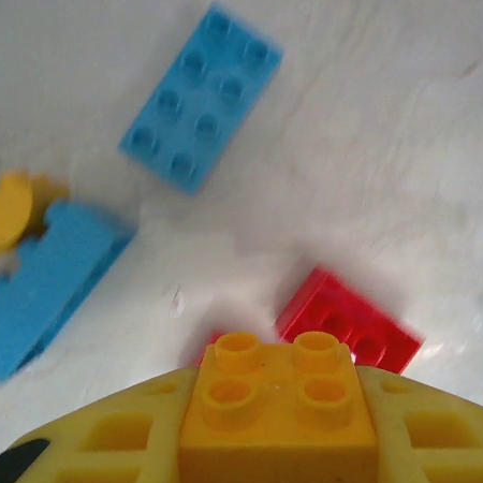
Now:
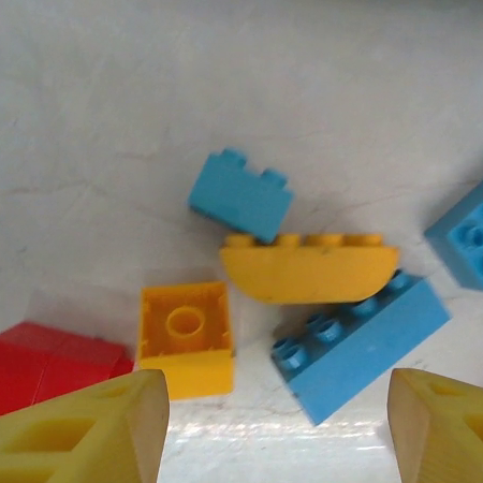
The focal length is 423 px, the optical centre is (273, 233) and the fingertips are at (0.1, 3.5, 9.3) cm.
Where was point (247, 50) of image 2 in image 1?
out of view
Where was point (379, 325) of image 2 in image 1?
[35, 266]
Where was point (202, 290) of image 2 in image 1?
out of view
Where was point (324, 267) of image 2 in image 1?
out of view
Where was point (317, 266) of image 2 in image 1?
out of view
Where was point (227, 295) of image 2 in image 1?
out of view
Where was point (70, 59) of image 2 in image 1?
out of view
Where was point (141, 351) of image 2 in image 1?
out of view
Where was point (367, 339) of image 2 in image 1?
[27, 283]
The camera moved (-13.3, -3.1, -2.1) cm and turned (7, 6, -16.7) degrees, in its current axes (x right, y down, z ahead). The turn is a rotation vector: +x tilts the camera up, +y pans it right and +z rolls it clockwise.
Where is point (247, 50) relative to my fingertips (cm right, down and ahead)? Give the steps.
Match in image 1: out of view, so can't triangulate
Depth ≈ 17.3 cm
Right of the camera = (x − centre x) × depth ÷ focal length = (247 − 273) × 17.3 ÷ 423 = -1.1 cm
Down from the camera = (y − centre y) × depth ÷ focal length = (50 − 233) × 17.3 ÷ 423 = -7.5 cm
Offset = (right, down, depth) − fingertips = (-1.1, -7.5, 17.3) − (0.1, 3.5, 9.3) = (-1.2, -11.0, 8.0) cm
If I closed now, would that point be between the fingertips? no
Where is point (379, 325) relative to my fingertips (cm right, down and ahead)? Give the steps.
Match in image 1: (35, 266)
Lens distortion: small
Corrected for the turn = (35, 266) rotated by (-7, -6, 16.7) degrees = (-36, 240)
Disparity in x = -36 − 379 = -415 px
Pixels from centre = -36 − 273 = -309 px
Depth = (focal length × move right − pixels from centre × move ahead) ÷ disparity = (423 × (-13.3) − (-309) × (-2.1)) ÷ (-415) = (-5625.9 − 648.9) ÷ (-415) = -6274.8 ÷ (-415) = 15.1 cm
Right of the camera = (x − centre x) × depth ÷ focal length = (379 − 273) × 15.1 ÷ 423 = 3.8 cm
Down from the camera = (y − centre y) × depth ÷ focal length = (325 − 233) × 15.1 ÷ 423 = 3.3 cm
Offset = (right, down, depth) − fingertips = (3.8, 3.3, 15.1) − (0.1, 3.5, 9.3) = (3.7, -0.2, 5.8) cm
If I closed now, would that point be between the fingertips? no
